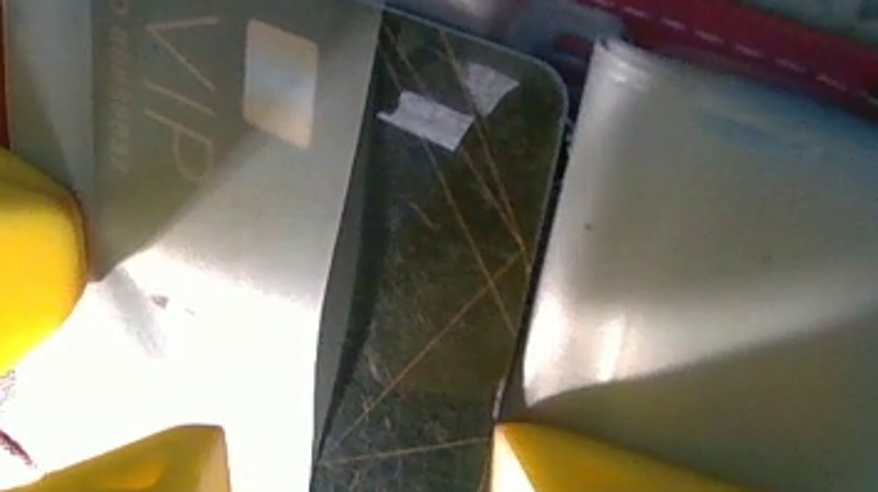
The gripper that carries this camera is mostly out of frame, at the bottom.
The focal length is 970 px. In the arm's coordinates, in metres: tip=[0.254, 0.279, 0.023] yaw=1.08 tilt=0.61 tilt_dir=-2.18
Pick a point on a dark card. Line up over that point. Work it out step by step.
Dark card: at (429, 327)
Where the gripper would land: (397, 433)
Gap right in the picture ≈ 0.004 m
Gap up in the picture ≈ 0.014 m
Picture right, in the arm's axes = (cos(yaw), sin(yaw)) = (cos(1.08), sin(1.08)) = (0.471, 0.882)
Picture up, in the arm's axes = (-sin(yaw), cos(yaw)) = (-0.882, 0.471)
Move = gap right × picture right + gap up × picture up = 0.004 × (0.471, 0.882) + 0.014 × (-0.882, 0.471) = (-0.010, 0.010) m
Goal = tip + move = (0.254, 0.279) + (-0.010, 0.010) = (0.244, 0.289) m
Length of the move = √((-0.010)² + 0.010²) = 0.014 m
Lined up already (within 0.02 m)? 0.014 < 0.02, so yes
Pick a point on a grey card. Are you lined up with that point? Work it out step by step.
Grey card: at (206, 105)
Where the gripper would land: (397, 433)
Gap right in the picture ≈ -0.023 m
Gap up in the picture ≈ 0.031 m
Picture right, in the arm's axes = (cos(yaw), sin(yaw)) = (cos(1.08), sin(1.08)) = (0.471, 0.882)
Picture up, in the arm's axes = (-sin(yaw), cos(yaw)) = (-0.882, 0.471)
Move = gap right × picture right + gap up × picture up = -0.023 × (0.471, 0.882) + 0.031 × (-0.882, 0.471) = (-0.038, -0.006) m
Goal = tip + move = (0.254, 0.279) + (-0.038, -0.006) = (0.216, 0.273) m
Length of the move = √((-0.038)² + (-0.006)²) = 0.038 m
Lined up (within 0.02 m)? 0.038 ≥ 0.02, so no
